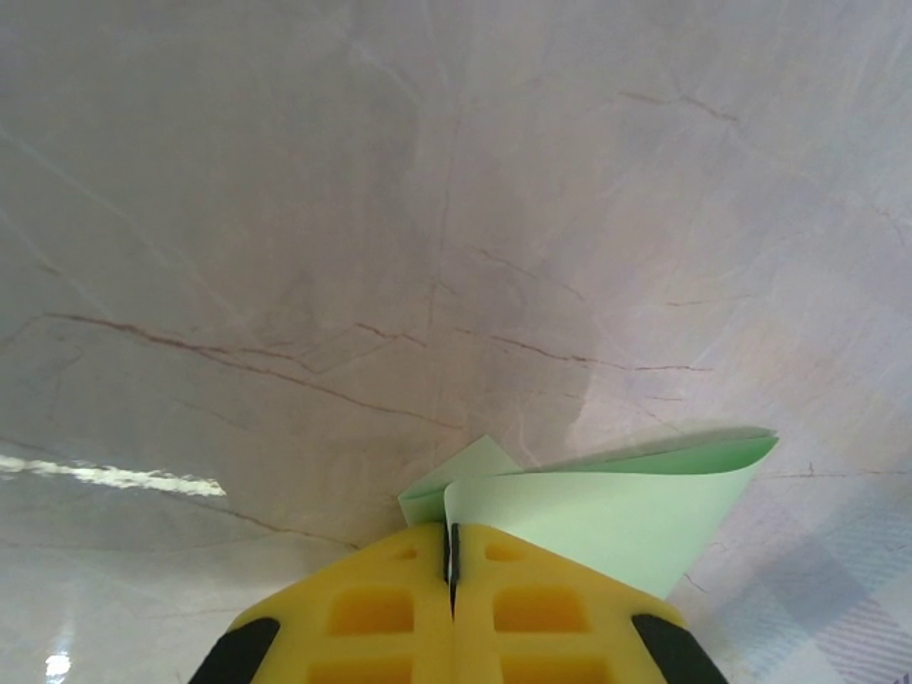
> The paper at (634, 519): left or right of the hand?
A) right
B) left
A
> If we only count the gripper's forward direction, how far is the paper at (634, 519) from the fingertips? [centimeters]
1.7 cm
